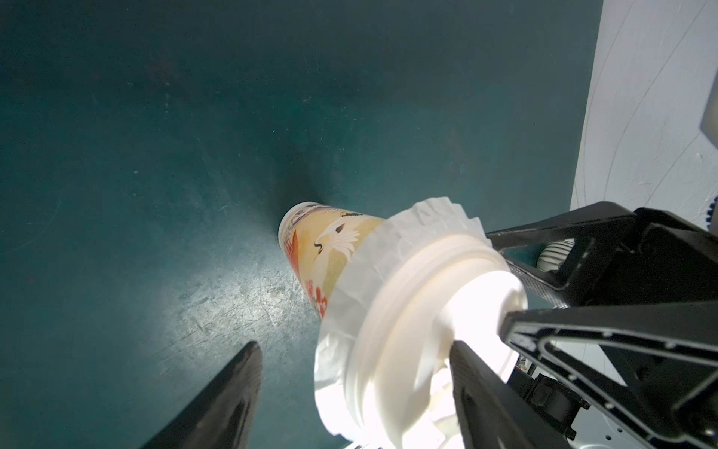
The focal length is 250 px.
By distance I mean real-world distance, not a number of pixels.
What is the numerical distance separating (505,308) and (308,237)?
0.115 meters

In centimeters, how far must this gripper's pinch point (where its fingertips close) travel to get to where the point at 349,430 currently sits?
2.5

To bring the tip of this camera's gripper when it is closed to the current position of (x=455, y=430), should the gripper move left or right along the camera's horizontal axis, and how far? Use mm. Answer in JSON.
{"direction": "right", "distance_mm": 39}

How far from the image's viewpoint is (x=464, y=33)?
0.305m

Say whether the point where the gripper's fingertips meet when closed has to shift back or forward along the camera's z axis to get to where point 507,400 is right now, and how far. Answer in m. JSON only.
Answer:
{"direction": "back", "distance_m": 0.027}

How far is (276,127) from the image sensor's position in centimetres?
21.9

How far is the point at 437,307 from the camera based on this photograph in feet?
0.292

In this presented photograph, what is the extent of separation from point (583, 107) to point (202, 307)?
701 millimetres

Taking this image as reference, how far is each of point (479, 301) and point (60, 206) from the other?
0.251 meters

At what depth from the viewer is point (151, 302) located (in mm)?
198

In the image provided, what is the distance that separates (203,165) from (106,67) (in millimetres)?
76

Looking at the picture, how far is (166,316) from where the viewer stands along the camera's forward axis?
0.670ft

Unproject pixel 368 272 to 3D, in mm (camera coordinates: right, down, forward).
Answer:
(5, 19, 95)

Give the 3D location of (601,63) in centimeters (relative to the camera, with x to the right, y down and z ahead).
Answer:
(48.0, -28.2, 48.8)

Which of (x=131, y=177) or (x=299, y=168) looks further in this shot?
(x=299, y=168)

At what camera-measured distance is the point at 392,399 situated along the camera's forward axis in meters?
0.087

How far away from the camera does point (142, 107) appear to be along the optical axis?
0.567 ft

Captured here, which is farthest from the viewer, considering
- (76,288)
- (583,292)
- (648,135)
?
(648,135)

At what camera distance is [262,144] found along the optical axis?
21.6 cm

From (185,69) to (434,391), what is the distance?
237mm

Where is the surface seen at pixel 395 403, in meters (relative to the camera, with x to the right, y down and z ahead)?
(0.014, 0.060, 0.087)

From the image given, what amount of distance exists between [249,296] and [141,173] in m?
0.126

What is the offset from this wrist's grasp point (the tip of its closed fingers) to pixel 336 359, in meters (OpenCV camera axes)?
(-0.007, 0.000, 0.001)

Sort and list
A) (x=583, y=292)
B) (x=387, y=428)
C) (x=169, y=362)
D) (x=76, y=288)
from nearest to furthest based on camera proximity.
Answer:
(x=387, y=428) → (x=583, y=292) → (x=76, y=288) → (x=169, y=362)

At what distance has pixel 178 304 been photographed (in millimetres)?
207

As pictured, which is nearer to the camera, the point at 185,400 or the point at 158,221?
the point at 158,221

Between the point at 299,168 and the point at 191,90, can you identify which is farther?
the point at 299,168
